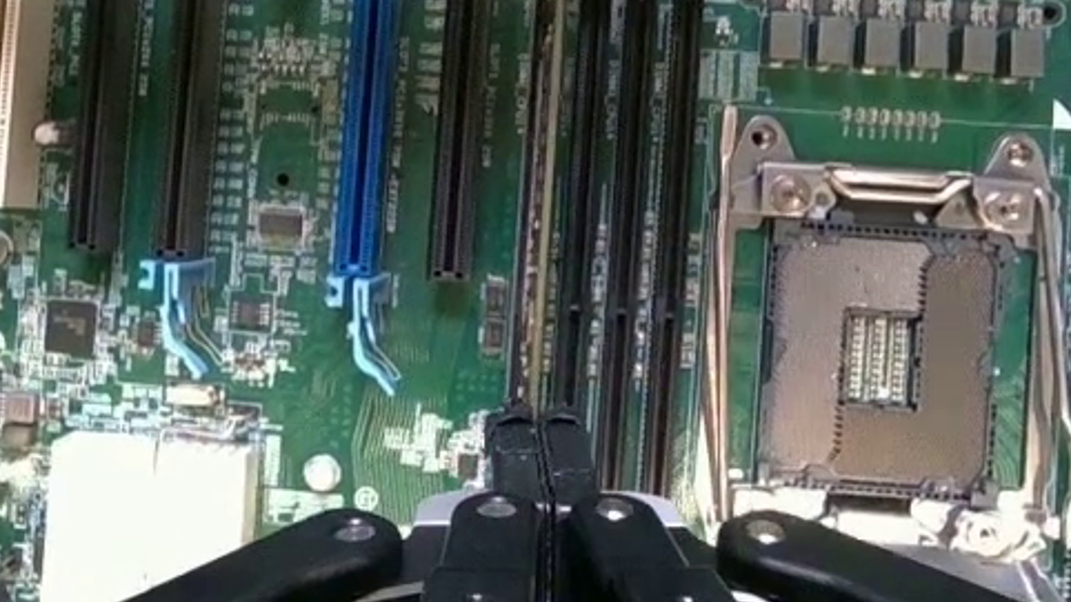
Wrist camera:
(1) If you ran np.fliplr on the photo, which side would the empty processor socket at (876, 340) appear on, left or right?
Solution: left
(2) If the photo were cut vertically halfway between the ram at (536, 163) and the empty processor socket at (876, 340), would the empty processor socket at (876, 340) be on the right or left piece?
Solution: right
